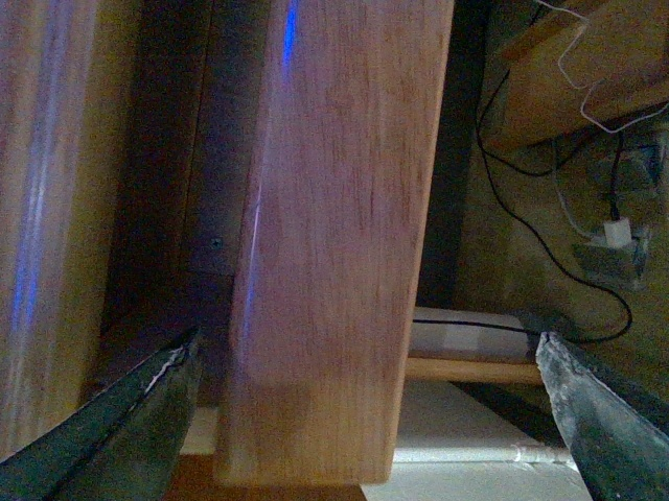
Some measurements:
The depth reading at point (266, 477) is 100 mm.
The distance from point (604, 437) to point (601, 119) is 845 mm.
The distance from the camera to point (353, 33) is 94 mm.
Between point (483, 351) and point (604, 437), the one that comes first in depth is point (604, 437).
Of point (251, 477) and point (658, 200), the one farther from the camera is point (658, 200).
